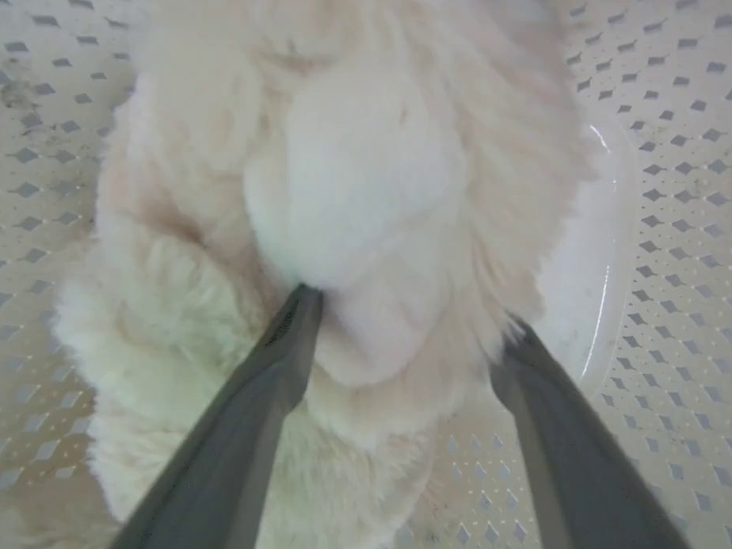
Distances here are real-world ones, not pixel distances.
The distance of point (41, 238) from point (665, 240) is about two hundred sixty-seven millimetres.
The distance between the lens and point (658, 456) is one hundred sixty-one millimetres.
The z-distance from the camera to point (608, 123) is one hundred seventy-two millimetres.
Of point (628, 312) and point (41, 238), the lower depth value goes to point (41, 238).
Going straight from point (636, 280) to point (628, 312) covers eighteen millimetres.
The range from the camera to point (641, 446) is one hundred seventy-one millimetres.
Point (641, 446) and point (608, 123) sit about one hundred fifty-six millimetres from each other.
